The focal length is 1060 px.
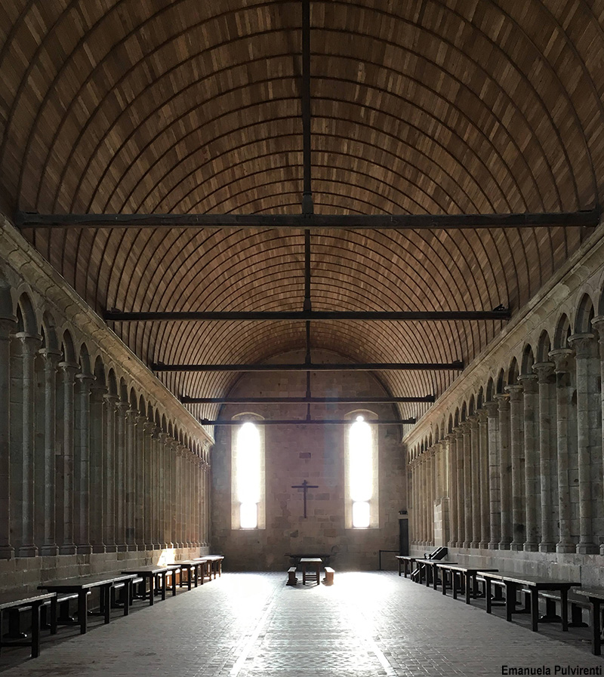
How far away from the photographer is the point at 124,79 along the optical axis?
2272 centimetres

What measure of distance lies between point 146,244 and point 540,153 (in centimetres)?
1292

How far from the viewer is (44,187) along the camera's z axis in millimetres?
22156

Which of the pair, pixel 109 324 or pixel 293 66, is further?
pixel 109 324

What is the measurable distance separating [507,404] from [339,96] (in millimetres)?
10618

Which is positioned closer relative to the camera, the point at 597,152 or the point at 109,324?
the point at 597,152

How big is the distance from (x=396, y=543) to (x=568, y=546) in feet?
116

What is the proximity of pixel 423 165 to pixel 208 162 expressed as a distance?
606 centimetres

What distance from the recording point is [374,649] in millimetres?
16125

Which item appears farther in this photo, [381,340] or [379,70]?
[381,340]

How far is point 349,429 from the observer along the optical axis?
6000 cm

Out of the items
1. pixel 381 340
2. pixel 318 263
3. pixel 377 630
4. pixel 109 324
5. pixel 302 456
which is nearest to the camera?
pixel 377 630

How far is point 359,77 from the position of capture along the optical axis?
26.4m

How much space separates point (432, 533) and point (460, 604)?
2234 centimetres

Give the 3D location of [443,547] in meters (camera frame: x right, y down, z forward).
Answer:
(5.53, 8.17, 41.28)

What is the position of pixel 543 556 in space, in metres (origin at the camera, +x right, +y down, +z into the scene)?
(5.82, 5.26, 25.47)

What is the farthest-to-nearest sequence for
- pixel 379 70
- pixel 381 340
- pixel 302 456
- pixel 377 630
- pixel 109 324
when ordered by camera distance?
pixel 302 456 > pixel 381 340 > pixel 109 324 > pixel 379 70 > pixel 377 630

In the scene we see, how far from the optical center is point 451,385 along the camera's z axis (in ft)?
129

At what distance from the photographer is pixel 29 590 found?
67.3ft

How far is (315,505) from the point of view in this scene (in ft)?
193

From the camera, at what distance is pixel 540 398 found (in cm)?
2650

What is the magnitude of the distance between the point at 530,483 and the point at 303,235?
14.6 metres

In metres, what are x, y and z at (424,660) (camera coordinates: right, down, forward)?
(1.71, 4.47, 14.68)
